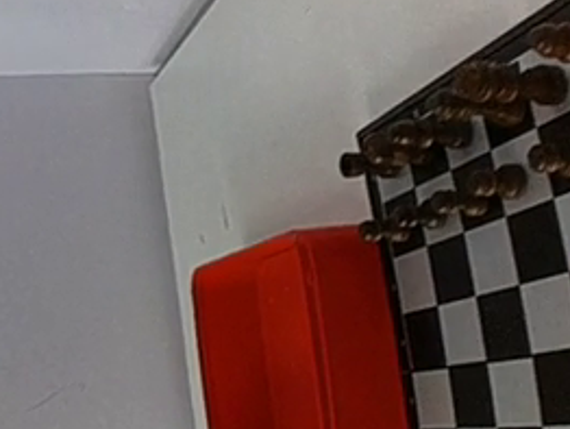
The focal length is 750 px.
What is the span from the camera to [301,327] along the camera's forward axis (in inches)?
21.68

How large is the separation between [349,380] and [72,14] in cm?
45.7

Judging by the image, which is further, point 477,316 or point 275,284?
point 275,284

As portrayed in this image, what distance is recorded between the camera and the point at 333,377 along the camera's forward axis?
1.371 ft

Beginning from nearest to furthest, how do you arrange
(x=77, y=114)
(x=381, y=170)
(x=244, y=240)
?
(x=381, y=170) < (x=244, y=240) < (x=77, y=114)

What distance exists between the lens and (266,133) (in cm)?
58.9

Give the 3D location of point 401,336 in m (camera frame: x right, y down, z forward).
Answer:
(0.066, 0.068, 0.417)

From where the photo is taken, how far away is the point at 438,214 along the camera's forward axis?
0.372 m

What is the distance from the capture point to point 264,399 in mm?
593

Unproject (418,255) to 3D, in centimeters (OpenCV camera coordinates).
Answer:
(7.2, 2.2, 40.0)

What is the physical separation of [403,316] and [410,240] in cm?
4.3

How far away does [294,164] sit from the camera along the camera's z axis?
55.1cm

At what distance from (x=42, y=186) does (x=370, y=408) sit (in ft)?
1.619

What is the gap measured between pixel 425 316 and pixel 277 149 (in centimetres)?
21.9

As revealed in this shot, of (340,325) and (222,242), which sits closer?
(340,325)

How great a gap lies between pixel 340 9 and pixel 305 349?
24.2 cm

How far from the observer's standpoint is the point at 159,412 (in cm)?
77.5

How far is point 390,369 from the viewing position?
43.4cm

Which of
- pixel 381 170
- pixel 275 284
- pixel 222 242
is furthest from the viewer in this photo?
pixel 222 242

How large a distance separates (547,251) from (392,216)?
9.4cm

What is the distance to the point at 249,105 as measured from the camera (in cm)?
61.1

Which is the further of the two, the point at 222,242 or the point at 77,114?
the point at 77,114

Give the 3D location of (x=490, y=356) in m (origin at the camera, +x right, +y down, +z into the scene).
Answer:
(0.100, 0.067, 0.349)
